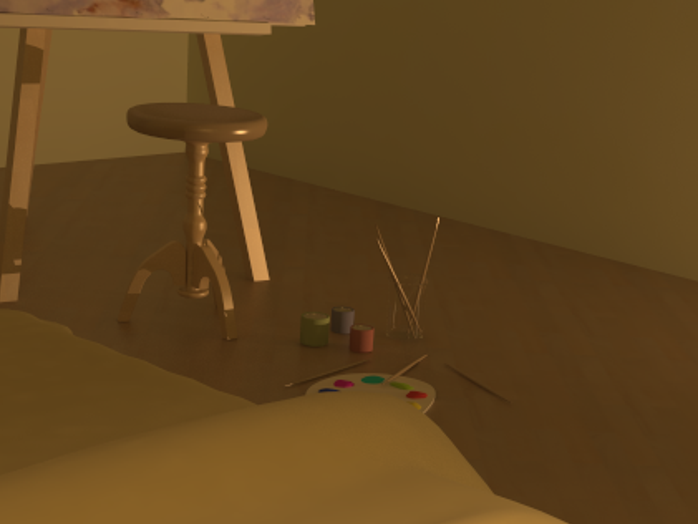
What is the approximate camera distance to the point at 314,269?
4.58m

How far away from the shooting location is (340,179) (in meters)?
5.84

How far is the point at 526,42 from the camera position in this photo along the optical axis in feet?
16.8

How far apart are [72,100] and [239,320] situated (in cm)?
232

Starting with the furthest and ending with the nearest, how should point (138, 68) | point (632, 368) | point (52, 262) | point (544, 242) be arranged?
point (138, 68), point (544, 242), point (52, 262), point (632, 368)

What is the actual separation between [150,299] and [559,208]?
164 cm

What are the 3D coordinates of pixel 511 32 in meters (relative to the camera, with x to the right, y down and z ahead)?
(0.57, -0.80, 5.17)

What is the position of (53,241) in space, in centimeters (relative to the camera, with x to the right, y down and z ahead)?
(-91, -6, 473)

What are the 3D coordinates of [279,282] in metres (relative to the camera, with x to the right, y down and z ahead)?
(-0.20, 0.06, 4.40)

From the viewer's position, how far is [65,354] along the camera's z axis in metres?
2.21

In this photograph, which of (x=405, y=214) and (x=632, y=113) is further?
(x=405, y=214)

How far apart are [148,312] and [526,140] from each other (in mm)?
1739

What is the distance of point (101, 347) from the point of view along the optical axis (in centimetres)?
226

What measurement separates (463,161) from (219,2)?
1436 millimetres

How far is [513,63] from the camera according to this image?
518 cm

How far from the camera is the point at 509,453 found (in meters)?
3.10

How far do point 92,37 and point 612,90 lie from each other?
2205 mm

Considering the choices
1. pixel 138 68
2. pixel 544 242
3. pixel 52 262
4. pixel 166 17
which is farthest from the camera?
pixel 138 68

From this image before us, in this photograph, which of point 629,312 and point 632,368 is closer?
point 632,368

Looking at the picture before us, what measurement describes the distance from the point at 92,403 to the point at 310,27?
3998 mm

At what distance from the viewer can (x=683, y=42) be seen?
184 inches

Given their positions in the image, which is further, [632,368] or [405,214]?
[405,214]

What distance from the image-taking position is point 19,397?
6.65 feet
